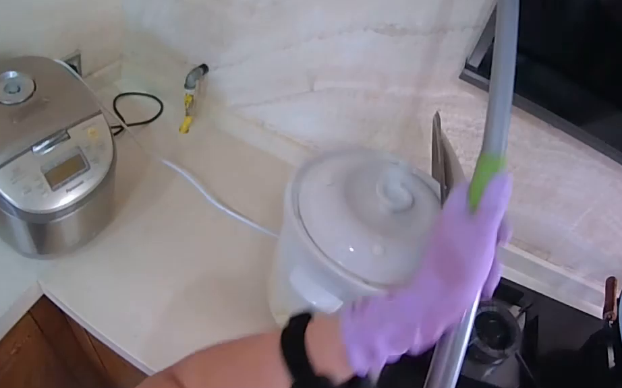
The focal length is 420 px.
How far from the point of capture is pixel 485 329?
0.71 m

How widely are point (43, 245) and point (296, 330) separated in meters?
0.56

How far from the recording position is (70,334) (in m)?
0.80

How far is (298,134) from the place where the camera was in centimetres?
96.1

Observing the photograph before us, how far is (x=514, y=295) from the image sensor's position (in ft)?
2.62

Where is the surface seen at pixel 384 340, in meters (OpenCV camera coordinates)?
(0.050, 0.104, 0.278)

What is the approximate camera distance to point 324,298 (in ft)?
1.65

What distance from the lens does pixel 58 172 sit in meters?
0.54

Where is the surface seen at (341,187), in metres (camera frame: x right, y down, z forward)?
(0.041, -0.009, 0.550)

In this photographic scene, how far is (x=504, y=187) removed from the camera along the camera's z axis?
29.4 cm

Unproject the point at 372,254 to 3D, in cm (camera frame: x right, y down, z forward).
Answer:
(7.3, 7.4, 49.4)

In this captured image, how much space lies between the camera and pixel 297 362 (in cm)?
29.8

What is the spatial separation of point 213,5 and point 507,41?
27.99 inches

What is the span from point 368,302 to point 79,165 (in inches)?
19.75

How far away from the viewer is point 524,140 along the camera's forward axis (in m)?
0.74
